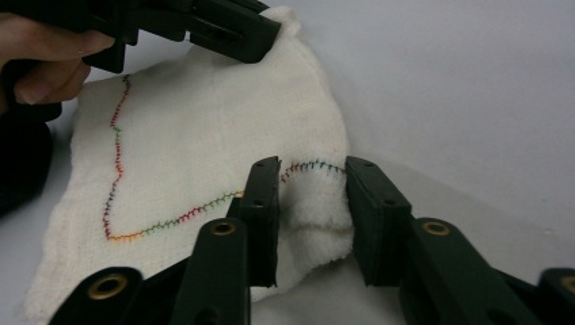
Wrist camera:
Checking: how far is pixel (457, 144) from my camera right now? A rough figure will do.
roughly 4 inches
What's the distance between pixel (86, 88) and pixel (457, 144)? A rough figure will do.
roughly 8 inches
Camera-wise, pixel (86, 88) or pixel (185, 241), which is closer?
pixel (185, 241)
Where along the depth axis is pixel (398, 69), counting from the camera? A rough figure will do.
roughly 5 inches
